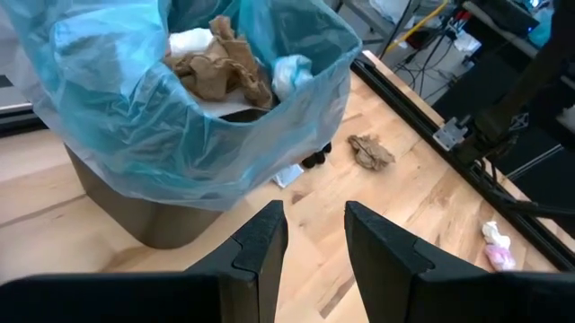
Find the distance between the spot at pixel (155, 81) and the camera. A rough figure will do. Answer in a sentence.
Measured from the camera, the spot at pixel (155, 81) is 5 in away.
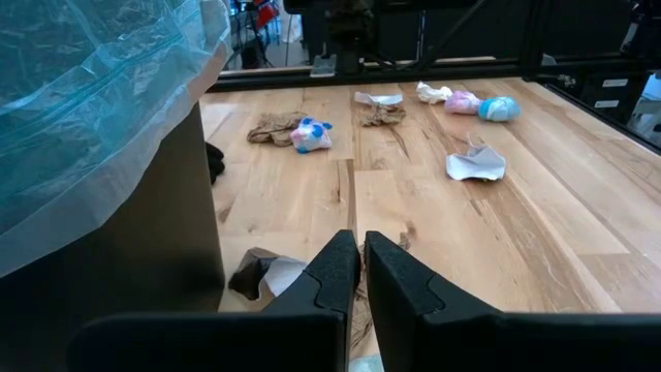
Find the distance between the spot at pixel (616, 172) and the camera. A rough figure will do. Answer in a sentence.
Measured from the camera, the spot at pixel (616, 172) is 15 in away.
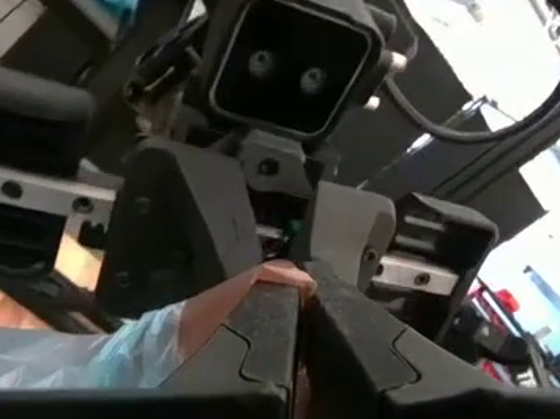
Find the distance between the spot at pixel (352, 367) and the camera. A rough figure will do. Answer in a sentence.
Measured from the camera, the spot at pixel (352, 367) is 3 in away.
